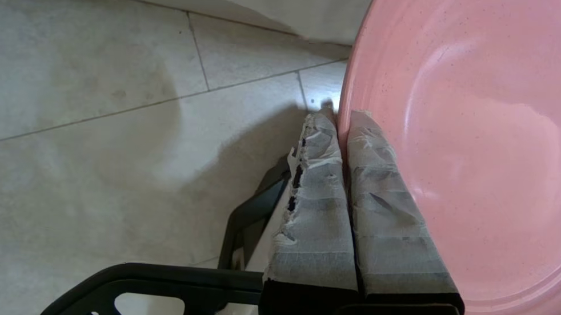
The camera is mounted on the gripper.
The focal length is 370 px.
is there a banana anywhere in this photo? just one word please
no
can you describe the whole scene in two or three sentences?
a black gripper with two fingers wrapped in frayed grey tape reaches up from the bottom of the view, with its tips at the edge of a shiny pink dish on the right. the left side is mostly pale beige tiles with thin dark joints and some soft shadows. part of a plain whitish shape is visible along the top.
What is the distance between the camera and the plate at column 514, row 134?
Depth: 165mm.
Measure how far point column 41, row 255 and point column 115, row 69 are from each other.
My estimate is 380mm.
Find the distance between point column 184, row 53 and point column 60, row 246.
Looks like 438mm.
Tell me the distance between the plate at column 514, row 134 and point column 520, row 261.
Somewhere around 63mm.
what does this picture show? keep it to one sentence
a gripper with worn grey tape on its fingers is at the rim of a round pink dish, above a pale tiled surface.
